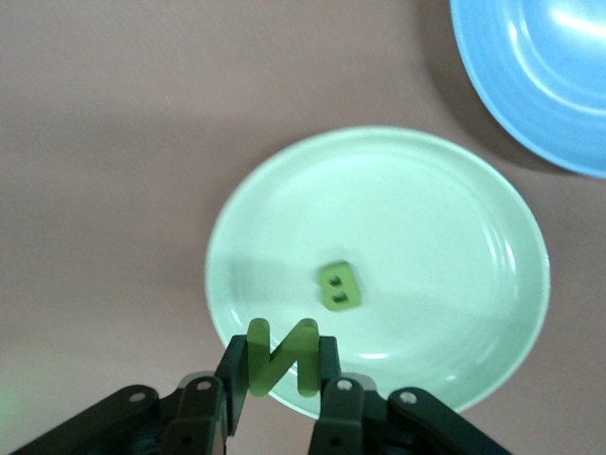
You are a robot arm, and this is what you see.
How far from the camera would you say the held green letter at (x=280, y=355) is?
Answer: Estimated at 6.0 inches.
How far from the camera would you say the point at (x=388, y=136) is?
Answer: Estimated at 7.3 inches.
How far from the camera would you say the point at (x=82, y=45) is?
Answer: Estimated at 8.5 inches.
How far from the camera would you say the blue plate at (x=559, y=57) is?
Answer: Estimated at 7.2 inches.
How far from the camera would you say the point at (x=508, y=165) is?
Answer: Estimated at 8.2 inches.
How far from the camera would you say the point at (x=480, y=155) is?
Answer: Estimated at 8.2 inches.
